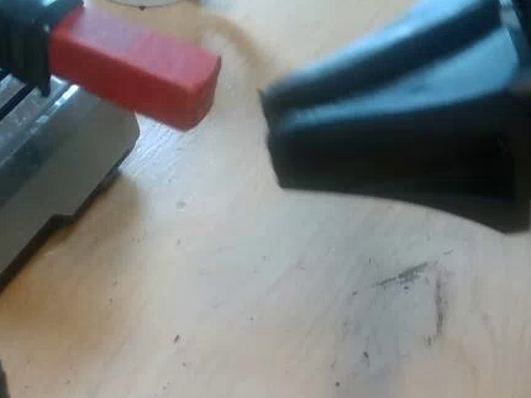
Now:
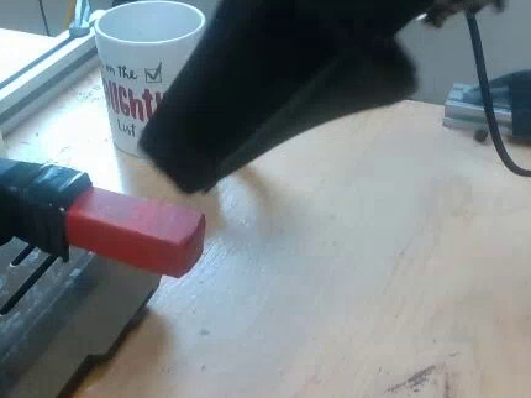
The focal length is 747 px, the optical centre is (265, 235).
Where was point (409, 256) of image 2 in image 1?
hidden
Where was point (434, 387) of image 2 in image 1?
[425, 285]
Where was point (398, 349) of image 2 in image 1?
[389, 242]
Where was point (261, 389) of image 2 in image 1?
[241, 271]
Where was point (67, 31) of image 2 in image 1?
out of view
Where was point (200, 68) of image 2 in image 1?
out of view
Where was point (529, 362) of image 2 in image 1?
[524, 268]
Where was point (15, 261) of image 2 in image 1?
out of view
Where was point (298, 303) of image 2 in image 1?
hidden
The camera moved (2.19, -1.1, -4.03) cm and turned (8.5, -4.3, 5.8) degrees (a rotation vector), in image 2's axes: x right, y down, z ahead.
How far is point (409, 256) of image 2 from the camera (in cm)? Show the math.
In image 1: hidden, so can't triangulate
Estimated depth ≈ 48.1 cm
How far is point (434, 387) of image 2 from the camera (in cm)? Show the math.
In image 1: (425, 285)
Lens distortion: small
Without the rotation = (425, 285) rotated by (-8.5, 4.3, -5.8) degrees = (499, 380)
Disparity in x = 499 − 434 = 65 px
Pixels from centre = 499 − 265 = 234 px
Depth = (focal length × move right − pixels from centre × move ahead) / disparity = (747 × 2.19 − 234 × (-4.03)) / 65 = (1635.93 − (-943.02)) / 65 = 2578.95 / 65 = 39.7 cm
